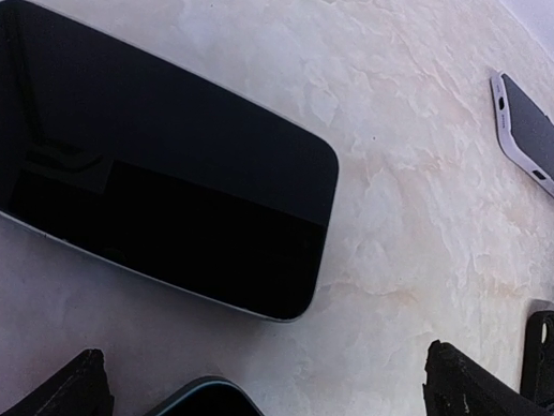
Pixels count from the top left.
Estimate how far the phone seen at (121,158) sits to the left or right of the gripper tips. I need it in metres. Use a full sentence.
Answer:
Laterally, the phone seen at (121,158) lies away from the gripper tips by 0.043 metres left.
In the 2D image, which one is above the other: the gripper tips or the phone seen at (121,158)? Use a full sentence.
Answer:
The phone seen at (121,158) appears above the gripper tips in the 2D image.
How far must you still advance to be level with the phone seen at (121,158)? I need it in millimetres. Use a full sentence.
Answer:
Only counting the approach direction, the phone seen at (121,158) is forward of the fingertip plane by 39 millimetres.
